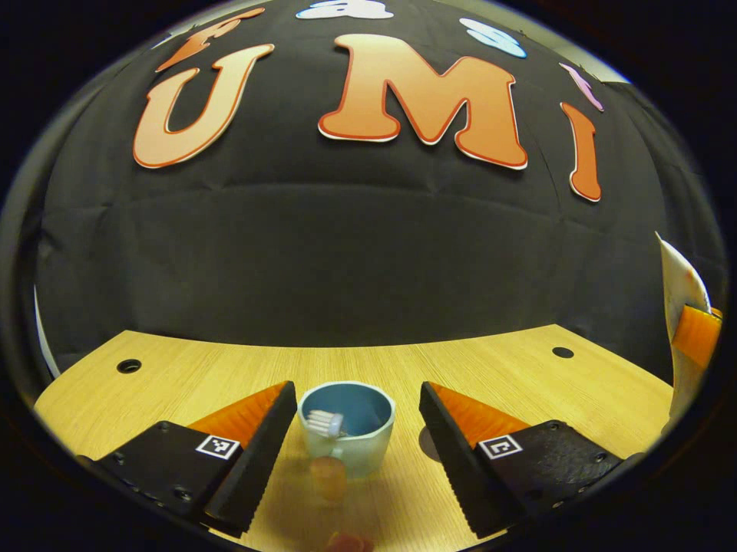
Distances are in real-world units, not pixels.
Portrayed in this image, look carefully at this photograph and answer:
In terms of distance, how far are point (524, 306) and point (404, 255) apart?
33.7cm

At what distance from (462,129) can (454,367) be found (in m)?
0.462

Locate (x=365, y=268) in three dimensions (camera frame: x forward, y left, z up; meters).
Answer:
(0.392, 0.004, 0.013)

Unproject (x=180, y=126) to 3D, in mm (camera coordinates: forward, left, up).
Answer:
(255, 324, 309)

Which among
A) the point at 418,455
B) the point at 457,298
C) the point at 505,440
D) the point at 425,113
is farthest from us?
the point at 457,298

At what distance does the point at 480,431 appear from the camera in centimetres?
8.0

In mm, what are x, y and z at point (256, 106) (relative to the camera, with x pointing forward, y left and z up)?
(272, 172, 314)

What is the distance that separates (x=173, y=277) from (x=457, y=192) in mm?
531

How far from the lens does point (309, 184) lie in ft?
1.100

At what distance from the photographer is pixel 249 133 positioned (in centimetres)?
29.1

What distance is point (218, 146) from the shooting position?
0.948ft

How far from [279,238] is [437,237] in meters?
0.256

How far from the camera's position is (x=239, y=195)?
32.3cm

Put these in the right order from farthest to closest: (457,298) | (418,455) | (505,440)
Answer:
(457,298), (418,455), (505,440)

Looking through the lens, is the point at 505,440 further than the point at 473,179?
No

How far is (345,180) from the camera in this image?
0.341 metres

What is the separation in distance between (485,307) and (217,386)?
0.517 metres

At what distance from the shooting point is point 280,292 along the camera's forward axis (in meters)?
0.384

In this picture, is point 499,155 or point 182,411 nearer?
point 182,411

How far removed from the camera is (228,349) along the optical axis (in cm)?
39.8

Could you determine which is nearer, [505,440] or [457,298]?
[505,440]

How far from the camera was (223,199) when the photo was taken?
32.1cm

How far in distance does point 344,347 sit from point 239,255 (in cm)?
26.6
